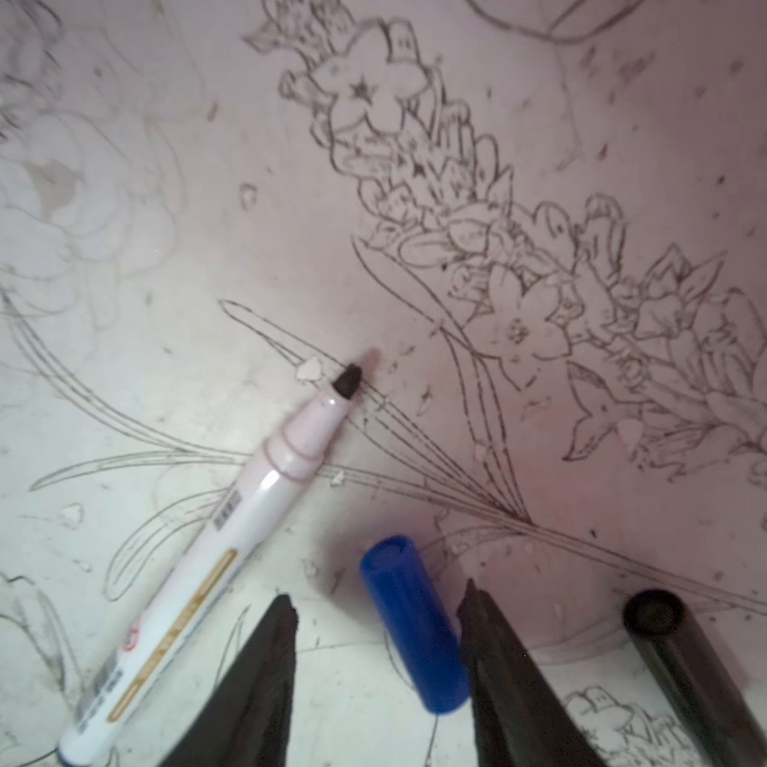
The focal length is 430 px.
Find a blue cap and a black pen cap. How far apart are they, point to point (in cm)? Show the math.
Blue cap: at (396, 581), depth ≈ 9.3 cm
Black pen cap: at (686, 666), depth ≈ 8.8 cm
Difference in the image plane ≈ 6.1 cm
Depth difference = 9.3 - 8.8 = 0.5 cm
Distance = √(difference in the image plane² + depth difference²) = √(6.1² + 0.5²) = 6.1 cm
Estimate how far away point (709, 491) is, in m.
0.090
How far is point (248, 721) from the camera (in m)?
0.063
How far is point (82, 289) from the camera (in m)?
0.100
